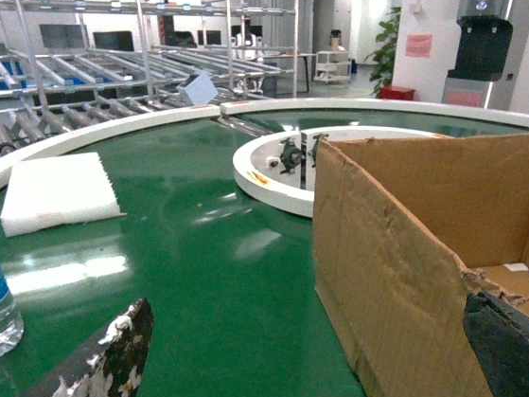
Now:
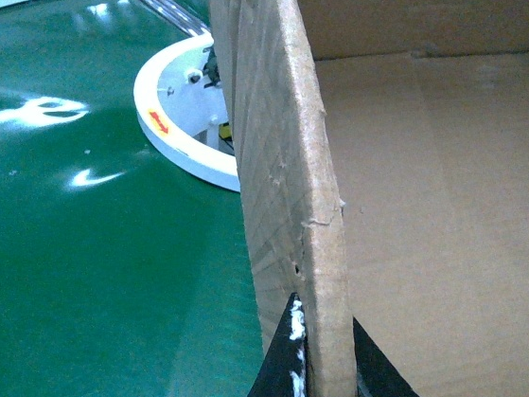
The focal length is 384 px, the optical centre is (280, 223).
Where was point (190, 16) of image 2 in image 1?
[264, 128]
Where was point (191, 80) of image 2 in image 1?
[271, 164]
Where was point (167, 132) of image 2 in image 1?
[265, 182]
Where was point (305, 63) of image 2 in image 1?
moved
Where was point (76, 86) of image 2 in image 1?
[183, 170]
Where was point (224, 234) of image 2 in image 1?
hidden
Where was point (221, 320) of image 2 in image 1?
hidden
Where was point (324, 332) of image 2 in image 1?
moved
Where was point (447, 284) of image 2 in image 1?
out of view
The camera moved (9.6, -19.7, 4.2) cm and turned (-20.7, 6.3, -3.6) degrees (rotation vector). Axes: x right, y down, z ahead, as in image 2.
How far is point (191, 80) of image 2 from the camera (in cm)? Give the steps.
In image 1: (271, 164)
Lens distortion: small
Without the rotation = (271, 164) rotated by (20.7, -6.3, 3.6) degrees = (233, 3)
Parallax in y = 3 - 80 = -77 px
Pixels from centre = 3 - 223 = -220 px
Depth = (focal length × move down - pixels from centre × move ahead) / parallax = (384 × (-19.7) - (-220) × 4.2) / (-77) = (-7564.8 - (-924)) / (-77) = -6640.8 / (-77) = 86.2 cm
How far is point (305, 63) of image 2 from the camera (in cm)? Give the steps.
In image 1: it moved, so can't triangulate
Depth by eye ≈ 8.3 cm
